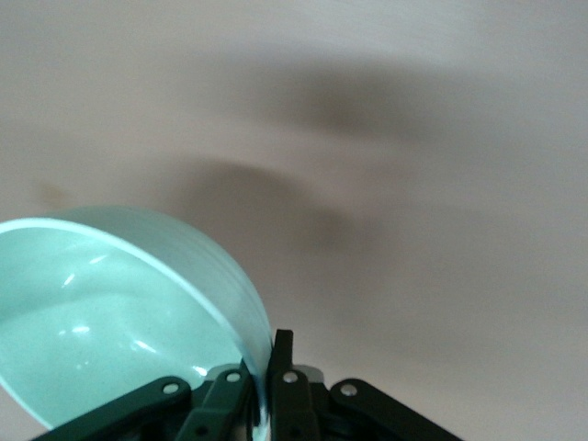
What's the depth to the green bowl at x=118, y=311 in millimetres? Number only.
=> 179
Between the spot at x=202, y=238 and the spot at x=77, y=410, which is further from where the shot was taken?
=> spot at x=77, y=410
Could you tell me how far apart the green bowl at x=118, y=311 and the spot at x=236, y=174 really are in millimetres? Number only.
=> 113
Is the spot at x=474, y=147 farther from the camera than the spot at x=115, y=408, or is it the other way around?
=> spot at x=474, y=147
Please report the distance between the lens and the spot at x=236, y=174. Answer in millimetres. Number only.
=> 245
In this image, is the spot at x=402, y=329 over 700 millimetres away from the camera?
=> Nope.
